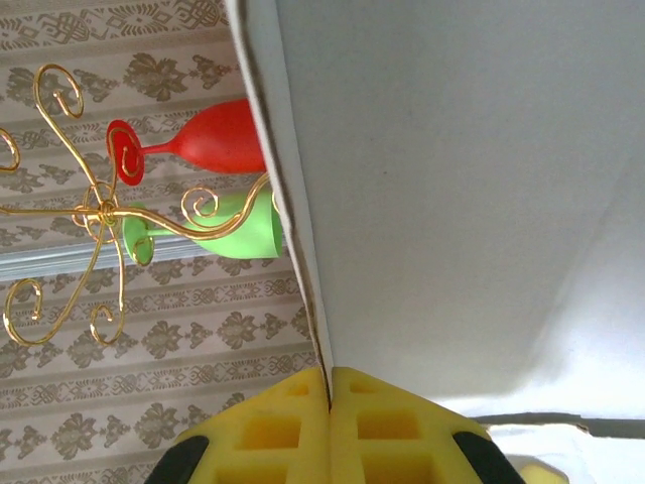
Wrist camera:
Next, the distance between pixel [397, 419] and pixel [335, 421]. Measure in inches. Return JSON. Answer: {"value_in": 0.5}
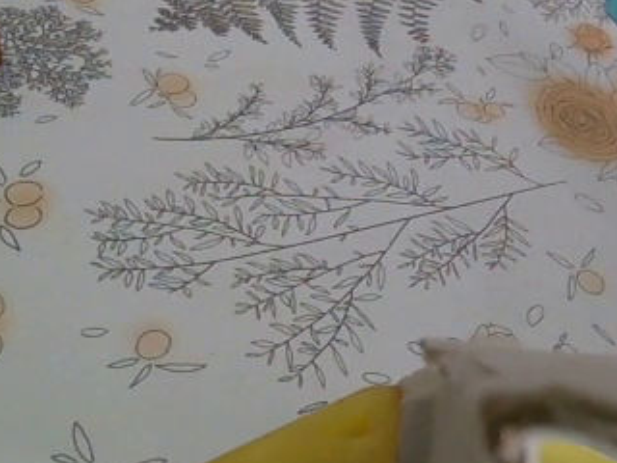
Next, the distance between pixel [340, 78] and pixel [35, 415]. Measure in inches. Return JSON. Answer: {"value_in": 5.8}
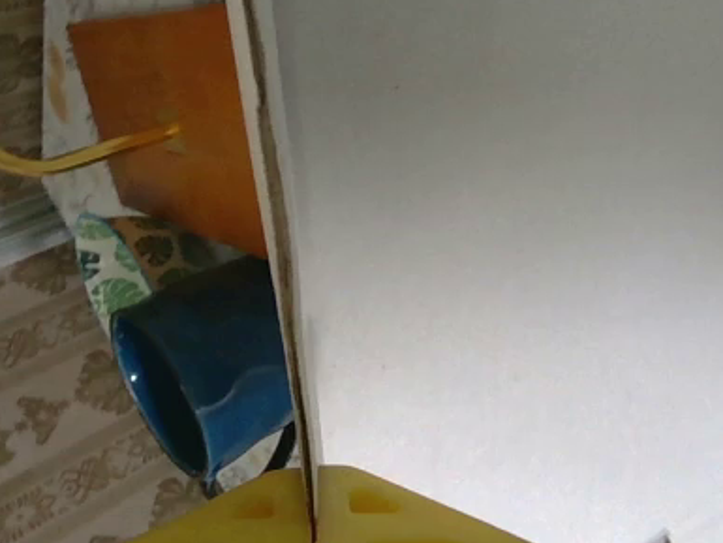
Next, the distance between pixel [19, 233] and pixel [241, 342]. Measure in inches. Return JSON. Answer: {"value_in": 18.8}
